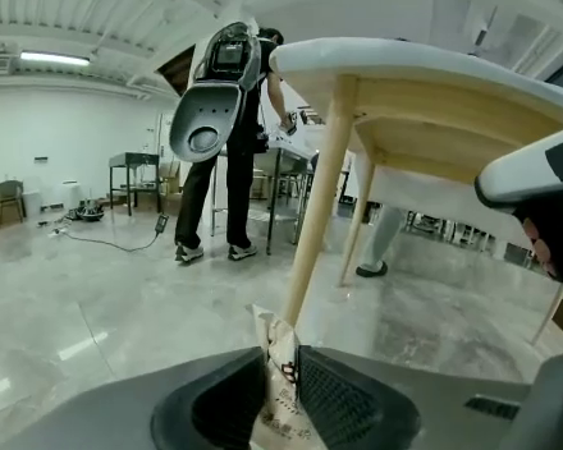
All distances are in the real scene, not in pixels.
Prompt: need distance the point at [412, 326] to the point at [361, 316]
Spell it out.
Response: Twenty-four centimetres

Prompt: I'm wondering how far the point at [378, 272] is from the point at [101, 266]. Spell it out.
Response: One hundred seventy-three centimetres

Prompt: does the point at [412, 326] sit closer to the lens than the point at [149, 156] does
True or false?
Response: True

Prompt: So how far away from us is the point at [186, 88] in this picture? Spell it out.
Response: Three hundred twenty-eight centimetres

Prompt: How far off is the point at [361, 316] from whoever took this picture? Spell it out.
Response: Seventy-five centimetres

